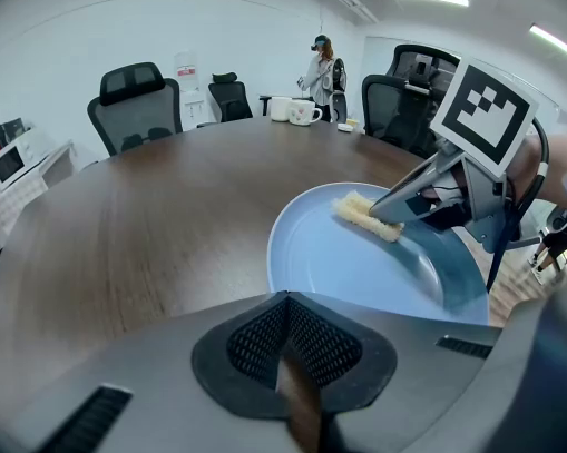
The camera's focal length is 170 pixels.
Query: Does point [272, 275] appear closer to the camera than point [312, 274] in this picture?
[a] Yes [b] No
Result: a
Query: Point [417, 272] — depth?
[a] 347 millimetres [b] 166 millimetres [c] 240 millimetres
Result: b
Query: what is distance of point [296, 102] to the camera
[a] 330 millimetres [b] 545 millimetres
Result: b
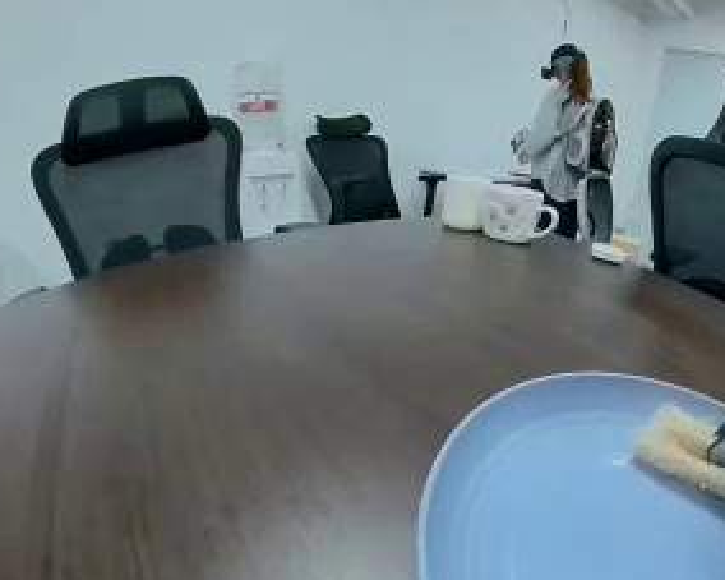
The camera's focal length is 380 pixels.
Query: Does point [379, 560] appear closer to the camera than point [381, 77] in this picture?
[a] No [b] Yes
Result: b
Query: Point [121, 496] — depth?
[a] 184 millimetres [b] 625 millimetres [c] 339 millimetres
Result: a
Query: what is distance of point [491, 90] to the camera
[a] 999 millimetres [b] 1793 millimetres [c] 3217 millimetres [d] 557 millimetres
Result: c
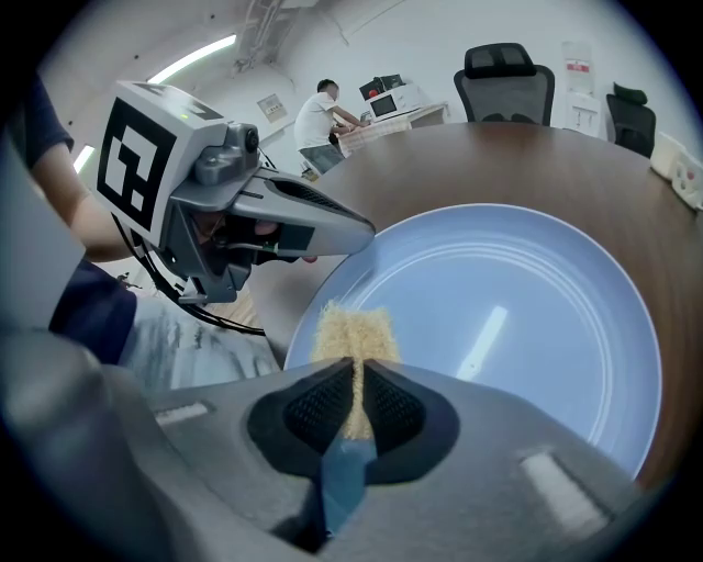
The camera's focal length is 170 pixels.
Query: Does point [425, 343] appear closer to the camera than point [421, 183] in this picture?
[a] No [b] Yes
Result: b
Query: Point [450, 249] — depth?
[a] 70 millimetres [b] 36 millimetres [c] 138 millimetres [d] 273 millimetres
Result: c
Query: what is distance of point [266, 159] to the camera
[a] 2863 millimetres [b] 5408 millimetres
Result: a
